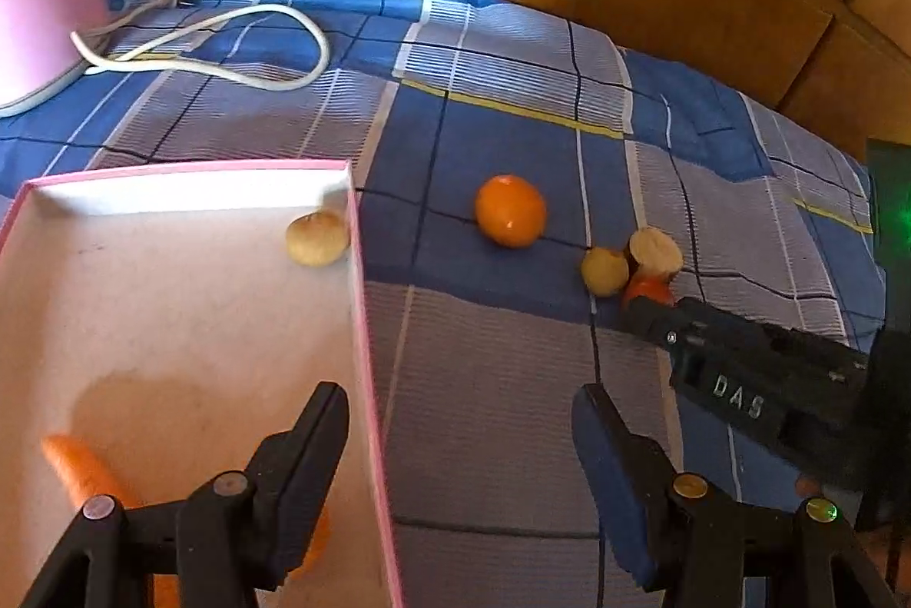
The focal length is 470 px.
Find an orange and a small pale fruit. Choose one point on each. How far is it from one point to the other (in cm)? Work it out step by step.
Orange: at (511, 211), depth ≈ 23.1 cm
Small pale fruit: at (605, 270), depth ≈ 23.0 cm
Offset across the image ≈ 5.6 cm
Depth offset = 23.1 - 23.0 = 0.1 cm
Straight-line distance = √(offset across the image² + depth offset²) = √(5.6² + 0.1²) = 5.6 cm
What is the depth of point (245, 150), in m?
0.249
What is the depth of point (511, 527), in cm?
16.3
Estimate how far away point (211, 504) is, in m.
0.065
